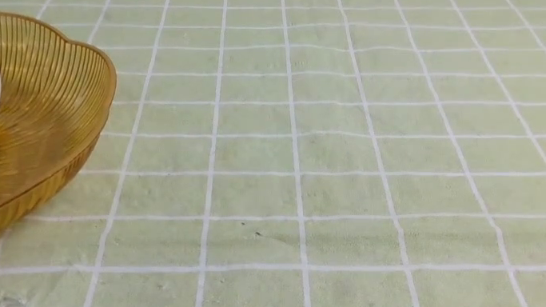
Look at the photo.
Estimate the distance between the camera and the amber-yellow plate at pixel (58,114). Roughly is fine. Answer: It's 44 cm away.
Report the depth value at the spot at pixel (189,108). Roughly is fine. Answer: 47 cm, roughly.
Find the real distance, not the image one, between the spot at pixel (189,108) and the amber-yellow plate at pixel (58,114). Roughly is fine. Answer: They're about 8 cm apart.
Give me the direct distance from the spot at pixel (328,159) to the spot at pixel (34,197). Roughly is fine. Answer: Roughly 16 cm in a straight line.
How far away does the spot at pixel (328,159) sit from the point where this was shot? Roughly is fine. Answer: Roughly 42 cm from the viewpoint.
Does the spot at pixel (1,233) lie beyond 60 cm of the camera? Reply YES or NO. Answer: NO.
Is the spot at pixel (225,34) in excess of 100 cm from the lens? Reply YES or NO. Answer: NO.
